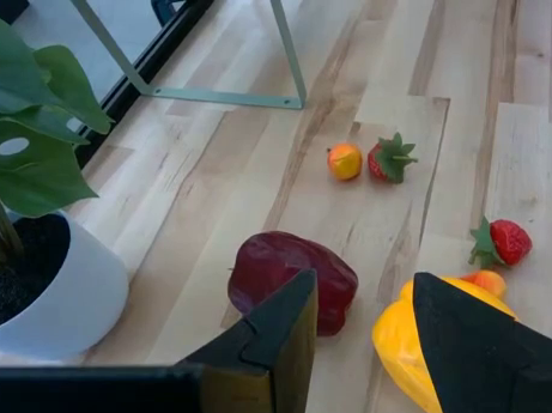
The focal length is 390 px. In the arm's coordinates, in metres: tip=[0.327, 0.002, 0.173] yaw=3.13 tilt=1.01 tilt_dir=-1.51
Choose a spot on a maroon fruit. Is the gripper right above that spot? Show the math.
Maroon fruit: at (271, 263)
Where the gripper would land: (378, 410)
Gap right in the picture ≈ -0.059 m
Gap up in the picture ≈ 0.072 m
Picture right, in the arm's axes = (cos(yaw), sin(yaw)) = (cos(3.13), sin(3.13)) = (-1.000, 0.012)
Picture up, in the arm's axes = (-sin(yaw), cos(yaw)) = (-0.012, -1.000)
Move = gap right × picture right + gap up × picture up = -0.059 × (-1.000, 0.012) + 0.072 × (-0.012, -1.000) = (0.058, -0.073) m
Target = tip + move = (0.327, 0.002) + (0.058, -0.073) = (0.385, -0.071) m
Length of the move = √(0.058² + (-0.073)²) = 0.093 m
Lined up (within 0.02 m)? 0.093 ≥ 0.02, so no
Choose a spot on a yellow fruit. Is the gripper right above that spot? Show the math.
Yellow fruit: at (400, 342)
Where the gripper would land: (378, 410)
Gap right in the picture ≈ 0.015 m
Gap up in the picture ≈ 0.020 m
Picture right, in the arm's axes = (cos(yaw), sin(yaw)) = (cos(3.13), sin(3.13)) = (-1.000, 0.012)
Picture up, in the arm's axes = (-sin(yaw), cos(yaw)) = (-0.012, -1.000)
Move = gap right × picture right + gap up × picture up = 0.015 × (-1.000, 0.012) + 0.020 × (-0.012, -1.000) = (-0.015, -0.020) m
Target = tip + move = (0.327, 0.002) + (-0.015, -0.020) = (0.312, -0.018) m
Length of the move = √((-0.015)² + (-0.020)²) = 0.025 m
Lined up (within 0.02 m)? 0.025 ≥ 0.02, so no
